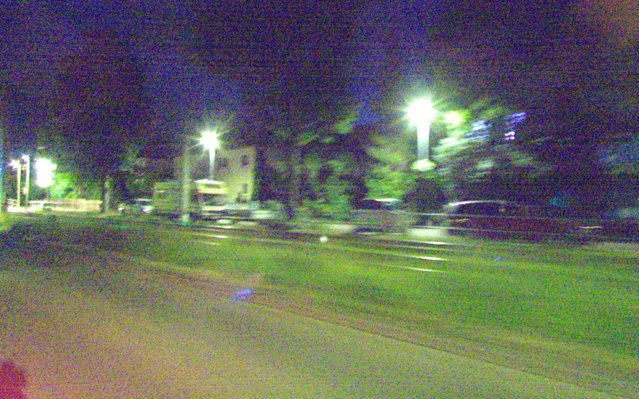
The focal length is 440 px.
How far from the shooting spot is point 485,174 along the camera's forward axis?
20.1m

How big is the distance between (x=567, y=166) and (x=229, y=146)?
116ft

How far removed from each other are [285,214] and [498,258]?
1251cm

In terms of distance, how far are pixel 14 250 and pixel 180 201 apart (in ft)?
52.1

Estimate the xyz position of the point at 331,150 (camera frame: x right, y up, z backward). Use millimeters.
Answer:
(833, 3267, -29931)

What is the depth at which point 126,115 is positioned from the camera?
114 feet

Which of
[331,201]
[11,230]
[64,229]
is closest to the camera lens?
[64,229]

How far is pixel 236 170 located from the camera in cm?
4683

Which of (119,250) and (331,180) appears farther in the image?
(331,180)

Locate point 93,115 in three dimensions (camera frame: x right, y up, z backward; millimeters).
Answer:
(-16852, 6124, -33231)

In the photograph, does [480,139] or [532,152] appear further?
[480,139]

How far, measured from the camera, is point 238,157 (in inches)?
1834

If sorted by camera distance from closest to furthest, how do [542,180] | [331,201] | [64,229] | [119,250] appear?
[119,250] → [64,229] → [542,180] → [331,201]

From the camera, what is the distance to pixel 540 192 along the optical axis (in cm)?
1847

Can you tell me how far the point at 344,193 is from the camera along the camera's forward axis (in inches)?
1188

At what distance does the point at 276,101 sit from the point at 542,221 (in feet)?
44.2

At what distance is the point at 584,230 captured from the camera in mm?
12716

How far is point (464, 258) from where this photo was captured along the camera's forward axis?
32.8 ft

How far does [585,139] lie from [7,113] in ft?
81.6

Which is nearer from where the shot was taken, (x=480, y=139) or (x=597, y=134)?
(x=597, y=134)

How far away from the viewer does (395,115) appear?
27045mm

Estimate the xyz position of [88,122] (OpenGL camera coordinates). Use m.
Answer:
(-17.52, 5.73, -33.88)

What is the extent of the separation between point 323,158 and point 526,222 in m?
17.3
